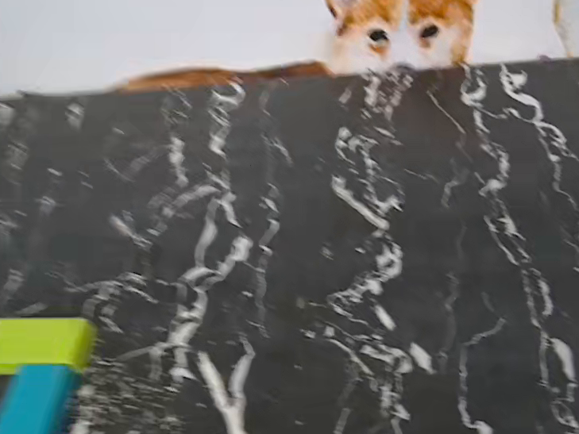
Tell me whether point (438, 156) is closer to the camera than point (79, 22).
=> yep
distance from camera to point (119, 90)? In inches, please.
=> 21.2 in
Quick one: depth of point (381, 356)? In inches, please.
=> 12.4 in
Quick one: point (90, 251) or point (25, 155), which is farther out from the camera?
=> point (25, 155)
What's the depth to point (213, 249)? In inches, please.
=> 15.4 in
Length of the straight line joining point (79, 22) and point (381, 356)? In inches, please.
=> 15.7 in
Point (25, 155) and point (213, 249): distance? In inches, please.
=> 8.1 in
